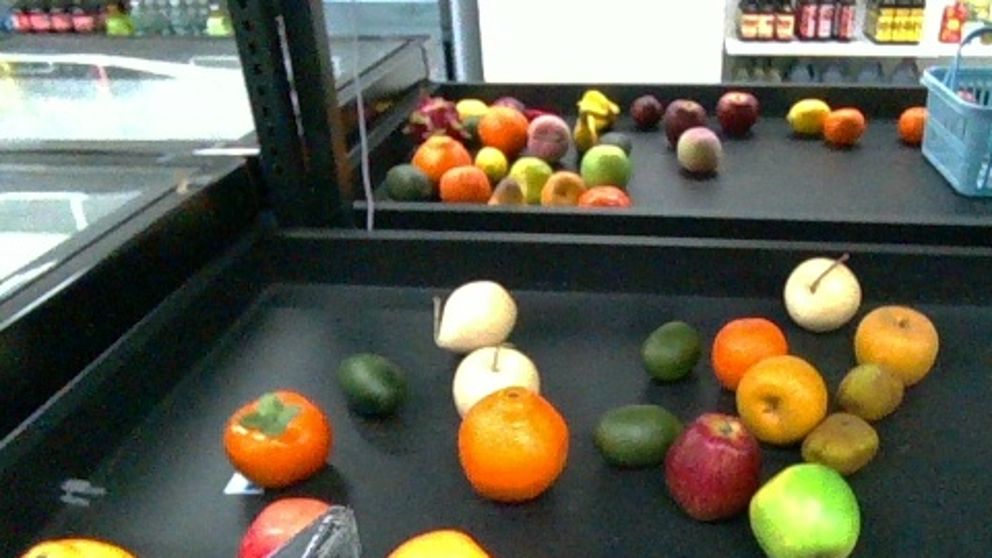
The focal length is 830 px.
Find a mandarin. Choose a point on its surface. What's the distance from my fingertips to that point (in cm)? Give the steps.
Where the fingertips would meet: pixel (681, 542), depth ≈ 10.0 cm
Mandarin: pixel (747, 352), depth ≈ 85.2 cm
Forward = object depth − fingertip depth = 85.2 − 10.0 = 75.2 cm
Right of the fingertips ≈ 12.6 cm
Down from the fingertips ≈ -2.8 cm
Straight-line distance = √(forward² + right² + down²) = √(75.2² + 12.6² + (-2.8)²) = 76.3 cm
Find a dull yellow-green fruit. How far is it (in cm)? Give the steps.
Location: (842, 443)
Opposite edges: (813, 432), (875, 455)
Apparent span = √((875 − 813)² + (455 − 432)²) = 66 px
True span ≈ 5.9 cm
Distance = focal length × true span ÷ apparent span = 830 × 5.9 ÷ 66 = 74.2 cm
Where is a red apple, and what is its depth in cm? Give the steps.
Location: (714, 468)
Opposite edges: (678, 505), (751, 432)
Apparent span = √((751 − 678)² + (505 − 432)²) = 103 px
True span ≈ 8.7 cm
Distance = focal length × true span ÷ apparent span = 830 × 8.7 ÷ 103 = 70.1 cm
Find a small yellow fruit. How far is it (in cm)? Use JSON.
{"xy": [809, 114], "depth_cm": 173.9}
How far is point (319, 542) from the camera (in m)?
0.090
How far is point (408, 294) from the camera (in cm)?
105.8
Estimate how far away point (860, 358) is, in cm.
89.6
